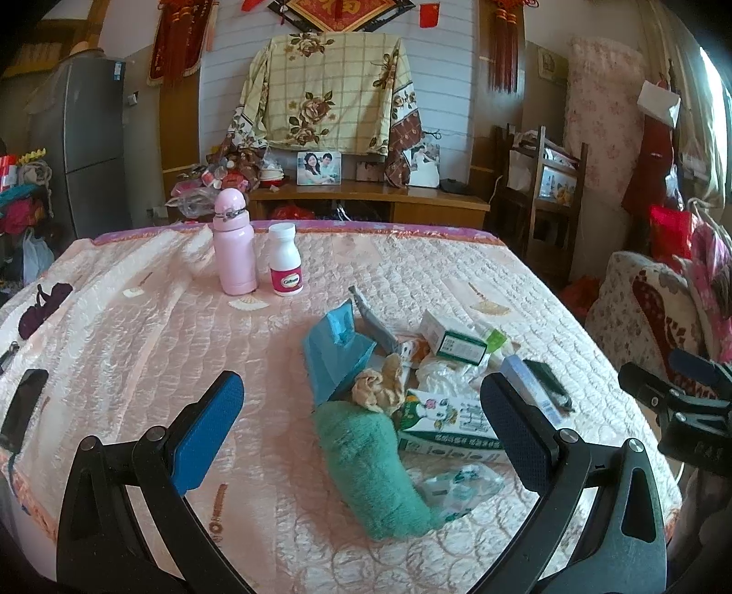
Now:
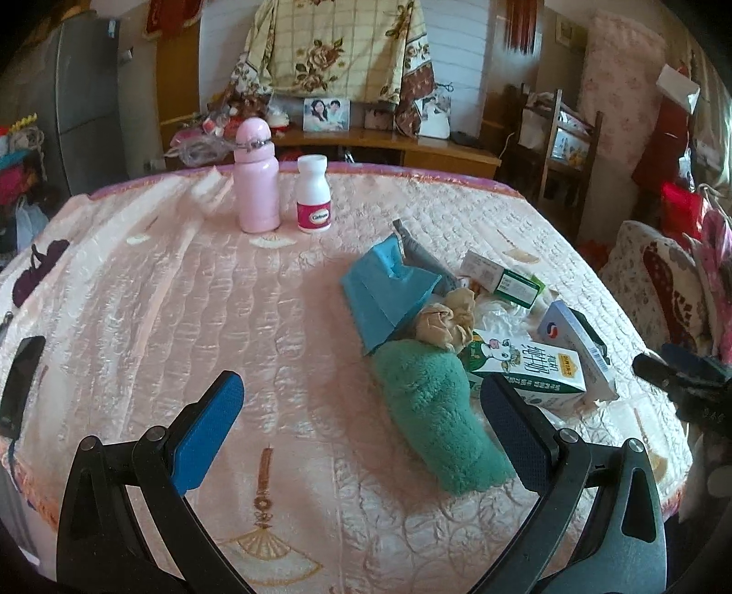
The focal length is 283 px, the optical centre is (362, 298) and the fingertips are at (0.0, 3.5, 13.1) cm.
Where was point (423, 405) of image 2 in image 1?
[347, 459]
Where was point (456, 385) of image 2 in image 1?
[379, 443]
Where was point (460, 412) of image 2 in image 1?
[379, 467]
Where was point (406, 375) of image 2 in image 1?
[334, 432]
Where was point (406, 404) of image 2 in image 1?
[334, 457]
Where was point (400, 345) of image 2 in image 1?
[333, 406]
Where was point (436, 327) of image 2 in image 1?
[361, 391]
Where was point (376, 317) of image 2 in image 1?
[324, 379]
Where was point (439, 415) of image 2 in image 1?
[360, 469]
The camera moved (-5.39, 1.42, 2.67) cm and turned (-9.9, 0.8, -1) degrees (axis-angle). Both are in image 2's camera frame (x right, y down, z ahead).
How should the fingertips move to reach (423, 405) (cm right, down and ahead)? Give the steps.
Match in image 1: (347, 459)
Lens distortion: too large to triangulate
Depth ≈ 16.9 cm
Right of the camera ≈ 3.9 cm
Down from the camera ≈ 6.9 cm
From the fingertips = (right, down, depth) - fingertips = (3.9, 6.9, 16.9) - (0.0, 3.5, 13.1) = (3.9, 3.4, 3.8) cm
Is that point where the fingertips would close? no
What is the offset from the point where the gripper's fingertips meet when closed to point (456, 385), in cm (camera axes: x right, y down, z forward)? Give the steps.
Match in image 1: (379, 443)
Lens distortion: too large to triangulate
Depth ≈ 17.2 cm
Right of the camera ≈ 6.2 cm
Down from the camera ≈ 5.7 cm
From the fingertips = (right, down, depth) - fingertips = (6.2, 5.7, 17.2) - (0.0, 3.5, 13.1) = (6.2, 2.2, 4.1) cm
Is that point where the fingertips would close? no
